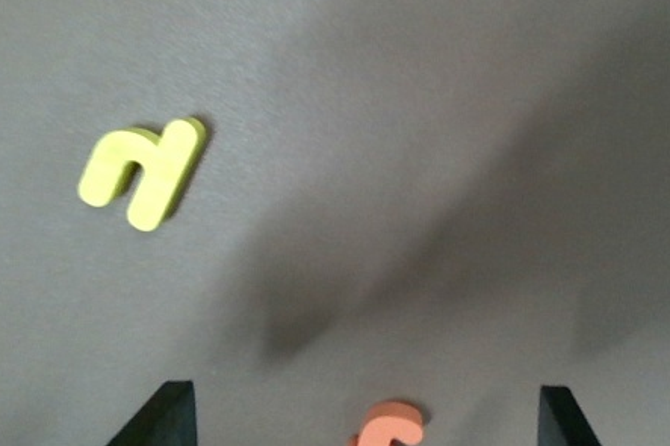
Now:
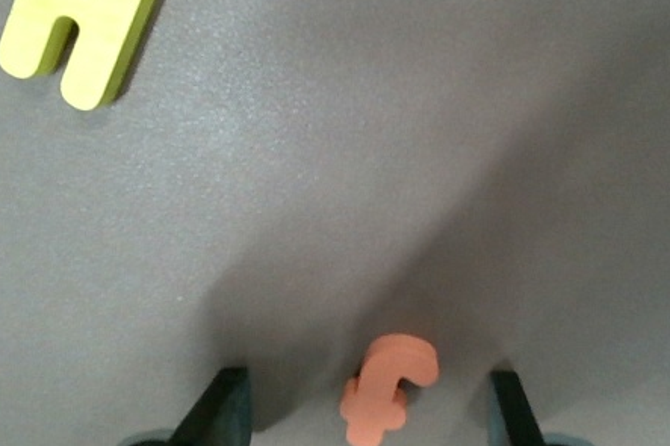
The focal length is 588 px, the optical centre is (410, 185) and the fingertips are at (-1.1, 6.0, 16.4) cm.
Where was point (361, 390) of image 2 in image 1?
out of view
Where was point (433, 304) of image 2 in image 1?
[420, 373]
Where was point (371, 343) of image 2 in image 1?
[368, 411]
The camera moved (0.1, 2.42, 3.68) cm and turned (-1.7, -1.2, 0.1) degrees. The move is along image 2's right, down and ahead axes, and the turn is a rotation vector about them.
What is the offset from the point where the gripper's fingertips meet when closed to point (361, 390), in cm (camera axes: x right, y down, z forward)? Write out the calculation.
Match in image 1: out of view, so can't triangulate
Depth by eye ≈ 14.0 cm
Right of the camera = (x - centre x) × depth / focal length = (361 - 410) × 14.0 / 588 = -1.2 cm
Down from the camera = (y - centre y) × depth / focal length = (390 - 185) × 14.0 / 588 = 4.9 cm
Offset = (right, down, depth) - fingertips = (-1.2, 4.9, 14.0) - (-1.1, 6.0, 16.4) = (-0.1, -1.1, -2.4) cm
If I closed now, would that point be between the fingertips? maybe
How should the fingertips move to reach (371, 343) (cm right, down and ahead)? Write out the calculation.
Match in image 1: (368, 411)
Lens distortion: small
Without the rotation = (368, 411) rotated by (1.7, 1.2, -0.1) degrees = (381, 391)
Disparity in y = 391 - 343 = 48 px
Pixels from centre = 391 - 185 = 206 px
Depth = (focal length × move down - pixels from centre × move ahead) / disparity = (588 × 2.42 - 206 × 3.68) / 48 = (1422.96 - 758.08) / 48 = 664.88 / 48 = 13.9 cm
Right of the camera = (x - centre x) × depth / focal length = (371 - 410) × 13.9 / 588 = -0.9 cm
Down from the camera = (y - centre y) × depth / focal length = (343 - 185) × 13.9 / 588 = 3.7 cm
Offset = (right, down, depth) - fingertips = (-0.9, 3.7, 13.9) - (-1.1, 6.0, 16.4) = (0.2, -2.3, -2.5) cm
If I closed now, would that point be between the fingertips? no
